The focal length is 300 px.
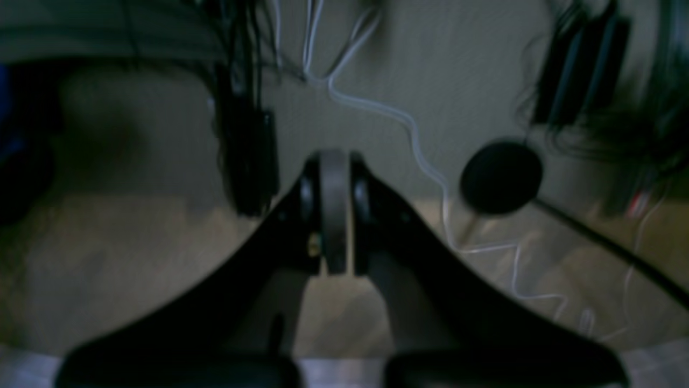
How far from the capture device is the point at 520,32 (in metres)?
0.296

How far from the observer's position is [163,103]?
289mm

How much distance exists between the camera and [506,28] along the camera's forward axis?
294 millimetres

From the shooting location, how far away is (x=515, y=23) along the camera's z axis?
0.959 feet
